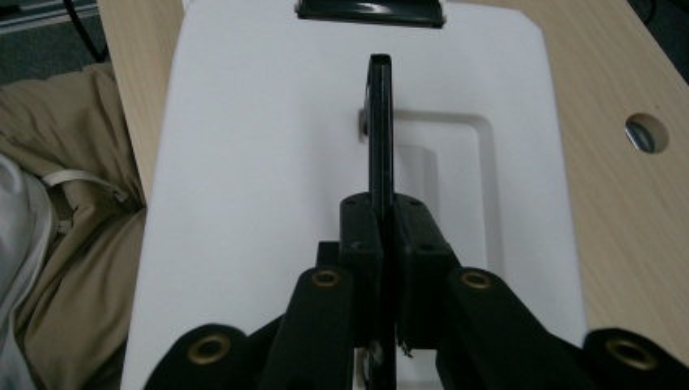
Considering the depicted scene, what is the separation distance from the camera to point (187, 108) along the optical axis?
183mm

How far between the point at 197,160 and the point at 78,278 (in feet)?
1.034

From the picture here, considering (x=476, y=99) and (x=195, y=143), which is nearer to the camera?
(x=195, y=143)

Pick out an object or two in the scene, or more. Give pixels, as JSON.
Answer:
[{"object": "black latch", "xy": [369, 10]}]

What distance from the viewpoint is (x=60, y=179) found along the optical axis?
0.395 metres

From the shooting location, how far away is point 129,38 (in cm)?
37.6

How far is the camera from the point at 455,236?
0.184m

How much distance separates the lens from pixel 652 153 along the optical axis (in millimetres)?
389

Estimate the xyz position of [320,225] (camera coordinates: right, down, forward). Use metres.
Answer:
(-0.011, 0.015, 0.174)

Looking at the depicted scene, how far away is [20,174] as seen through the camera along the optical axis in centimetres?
38.1

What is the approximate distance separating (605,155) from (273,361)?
444mm

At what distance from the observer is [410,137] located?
7.68 inches

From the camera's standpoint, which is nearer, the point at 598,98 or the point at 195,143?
the point at 195,143

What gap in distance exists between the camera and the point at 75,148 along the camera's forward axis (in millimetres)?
420

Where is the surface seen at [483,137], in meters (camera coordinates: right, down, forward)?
(0.078, -0.032, 0.197)

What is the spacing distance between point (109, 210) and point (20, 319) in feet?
0.447

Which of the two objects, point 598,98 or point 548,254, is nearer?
point 548,254

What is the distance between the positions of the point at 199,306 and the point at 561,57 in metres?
0.458
